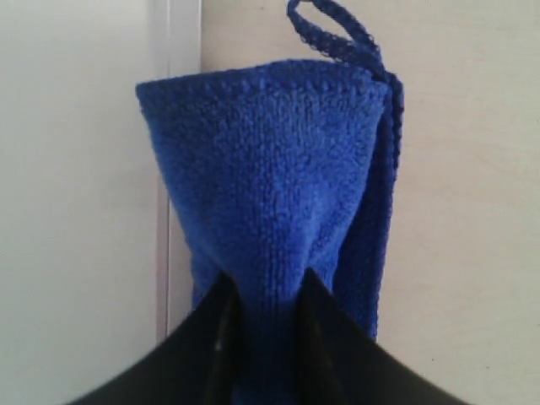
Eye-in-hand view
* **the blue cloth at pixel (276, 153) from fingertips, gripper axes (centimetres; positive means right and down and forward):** 0.2, -4.6, -1.2
